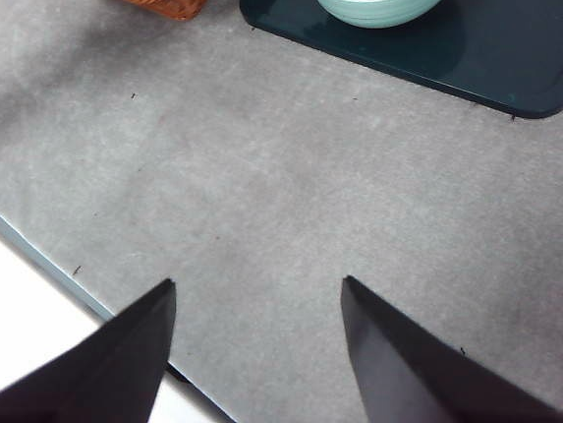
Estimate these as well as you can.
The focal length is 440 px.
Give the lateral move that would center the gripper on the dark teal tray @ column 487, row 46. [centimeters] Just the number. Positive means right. +16.0
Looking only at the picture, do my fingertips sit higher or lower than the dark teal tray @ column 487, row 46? lower
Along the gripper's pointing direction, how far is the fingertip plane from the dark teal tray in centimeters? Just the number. 21.8
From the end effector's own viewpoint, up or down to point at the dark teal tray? up
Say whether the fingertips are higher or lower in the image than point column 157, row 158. lower
